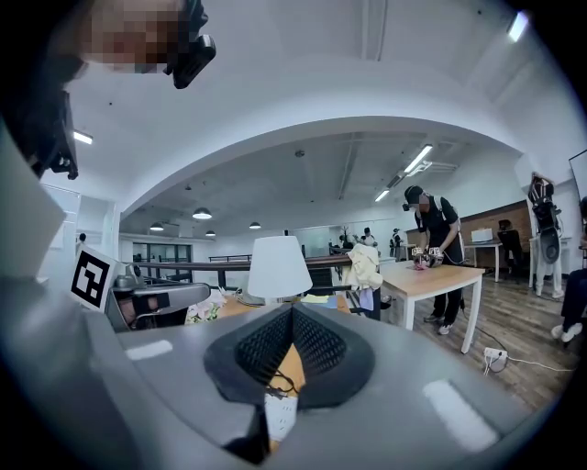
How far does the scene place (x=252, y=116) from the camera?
1171 mm

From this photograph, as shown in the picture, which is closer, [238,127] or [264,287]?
[264,287]

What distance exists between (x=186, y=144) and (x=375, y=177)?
5.21 meters

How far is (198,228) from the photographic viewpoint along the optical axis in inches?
225.95

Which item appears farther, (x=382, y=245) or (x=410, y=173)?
(x=382, y=245)

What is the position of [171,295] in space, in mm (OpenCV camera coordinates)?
(-154, 75, 131)

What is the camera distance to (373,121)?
93.7 centimetres

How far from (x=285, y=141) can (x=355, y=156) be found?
9.054ft

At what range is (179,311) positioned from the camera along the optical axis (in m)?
0.15

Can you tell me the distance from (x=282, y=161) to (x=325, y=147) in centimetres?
111.6

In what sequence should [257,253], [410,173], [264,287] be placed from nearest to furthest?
[264,287], [257,253], [410,173]

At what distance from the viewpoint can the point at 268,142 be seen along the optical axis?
1.20 metres

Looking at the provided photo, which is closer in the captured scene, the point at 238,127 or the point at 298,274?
the point at 298,274

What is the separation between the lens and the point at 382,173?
3968 millimetres

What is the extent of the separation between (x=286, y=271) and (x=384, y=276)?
3.702 ft

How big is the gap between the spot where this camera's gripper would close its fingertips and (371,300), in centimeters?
96.6

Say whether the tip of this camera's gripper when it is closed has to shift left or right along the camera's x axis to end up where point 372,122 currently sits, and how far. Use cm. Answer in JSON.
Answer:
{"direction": "right", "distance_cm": 72.4}

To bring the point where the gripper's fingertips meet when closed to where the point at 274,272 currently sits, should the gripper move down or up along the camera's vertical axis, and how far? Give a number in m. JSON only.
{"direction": "down", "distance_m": 0.047}

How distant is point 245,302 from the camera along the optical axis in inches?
30.00

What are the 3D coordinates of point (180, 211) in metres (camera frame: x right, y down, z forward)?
(-4.881, -1.025, 4.938)

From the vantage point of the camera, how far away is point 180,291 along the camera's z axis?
0.468 feet

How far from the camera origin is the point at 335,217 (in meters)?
5.41

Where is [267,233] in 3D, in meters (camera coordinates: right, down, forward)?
(-1.063, -0.071, 5.513)

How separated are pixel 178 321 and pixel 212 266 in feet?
3.82

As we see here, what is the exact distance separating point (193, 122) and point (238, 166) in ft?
5.97

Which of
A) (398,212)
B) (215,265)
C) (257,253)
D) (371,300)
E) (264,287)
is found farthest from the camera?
(398,212)

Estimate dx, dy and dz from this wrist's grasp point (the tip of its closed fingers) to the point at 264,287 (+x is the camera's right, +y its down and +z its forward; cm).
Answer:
(-7.1, 8.8, 24.9)
